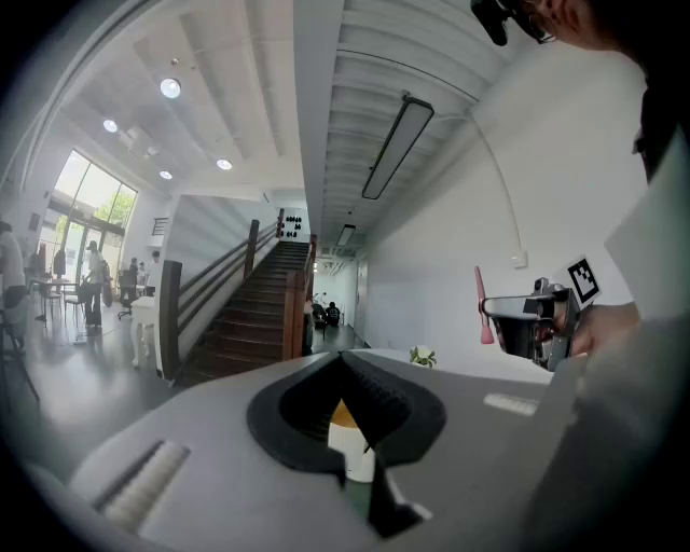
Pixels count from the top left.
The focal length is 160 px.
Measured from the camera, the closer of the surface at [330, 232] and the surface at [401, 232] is the surface at [401, 232].
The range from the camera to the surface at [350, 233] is 10.0 feet.
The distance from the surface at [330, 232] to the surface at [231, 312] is 9.1 feet.
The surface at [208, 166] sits 14.6 feet from the camera.
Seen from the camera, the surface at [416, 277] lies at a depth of 5.9 feet.
